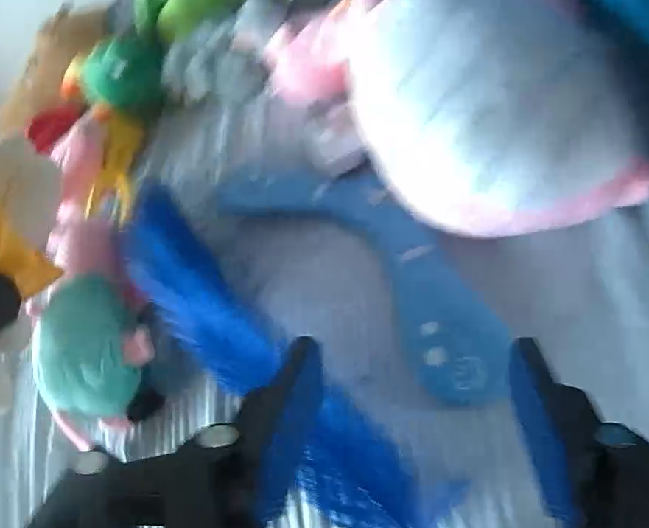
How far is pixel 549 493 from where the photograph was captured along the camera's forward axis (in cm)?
7.3

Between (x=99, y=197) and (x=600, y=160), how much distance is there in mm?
449

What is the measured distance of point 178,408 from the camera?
0.301 metres

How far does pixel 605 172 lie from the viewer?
0.177m

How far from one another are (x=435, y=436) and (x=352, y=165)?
194 mm

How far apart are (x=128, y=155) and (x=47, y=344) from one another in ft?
0.877

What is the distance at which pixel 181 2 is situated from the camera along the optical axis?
45.4 centimetres

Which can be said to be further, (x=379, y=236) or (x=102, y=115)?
(x=102, y=115)

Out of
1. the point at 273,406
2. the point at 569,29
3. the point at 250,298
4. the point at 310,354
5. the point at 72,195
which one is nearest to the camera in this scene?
the point at 273,406

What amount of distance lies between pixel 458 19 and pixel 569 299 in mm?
157

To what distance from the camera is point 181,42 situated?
0.456 metres

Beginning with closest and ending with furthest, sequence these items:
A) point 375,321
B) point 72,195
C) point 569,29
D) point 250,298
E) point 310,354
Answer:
point 310,354 → point 569,29 → point 375,321 → point 250,298 → point 72,195

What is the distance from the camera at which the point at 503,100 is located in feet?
0.573

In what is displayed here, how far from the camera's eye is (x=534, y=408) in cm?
8.8

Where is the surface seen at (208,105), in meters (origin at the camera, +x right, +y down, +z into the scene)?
(-0.137, -0.174, 0.484)

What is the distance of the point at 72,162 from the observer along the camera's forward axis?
0.438 metres

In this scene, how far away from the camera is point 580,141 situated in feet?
0.563

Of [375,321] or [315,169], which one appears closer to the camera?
[375,321]

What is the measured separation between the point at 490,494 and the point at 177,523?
180 millimetres

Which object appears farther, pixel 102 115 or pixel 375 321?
pixel 102 115

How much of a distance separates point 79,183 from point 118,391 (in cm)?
26.9

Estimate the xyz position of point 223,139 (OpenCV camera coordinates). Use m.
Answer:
(-0.103, -0.120, 0.434)

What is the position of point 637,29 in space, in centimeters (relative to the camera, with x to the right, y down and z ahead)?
(14.4, -11.1, 15.6)
